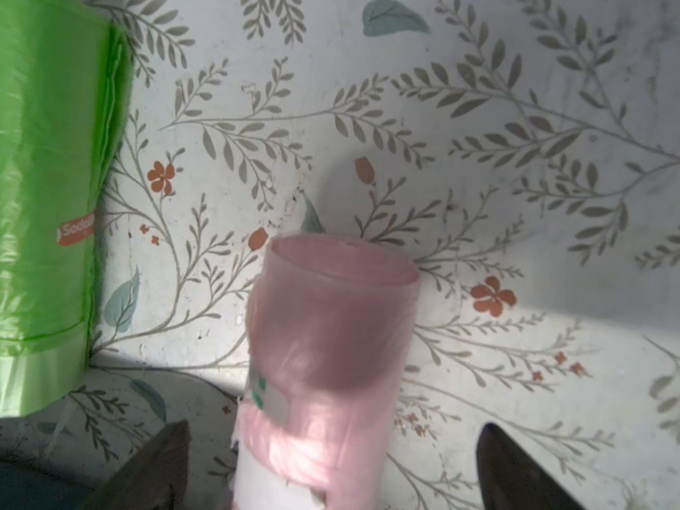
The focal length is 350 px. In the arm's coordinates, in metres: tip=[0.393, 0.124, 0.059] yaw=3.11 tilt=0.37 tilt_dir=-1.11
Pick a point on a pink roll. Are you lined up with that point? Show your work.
Pink roll: pixel (326, 371)
Where the gripper would land: (338, 440)
Offset right in the picture ≈ -0.004 m
Offset up in the picture ≈ 0.019 m
Picture right, in the arm's axes = (cos(yaw), sin(yaw)) = (cos(3.11), sin(3.11)) = (-1.000, 0.032)
Picture up, in the arm's axes = (-sin(yaw), cos(yaw)) = (-0.032, -1.000)
Move = offset right × picture right + offset up × picture up = -0.004 × (-1.000, 0.032) + 0.019 × (-0.032, -1.000) = (0.003, -0.019) m
Goal = tip + move = (0.393, 0.124) + (0.003, -0.019) = (0.396, 0.105) m
Length of the move = √(0.003² + (-0.019)²) = 0.019 m
Lined up (within 0.02 m)? 0.019 < 0.02, so yes
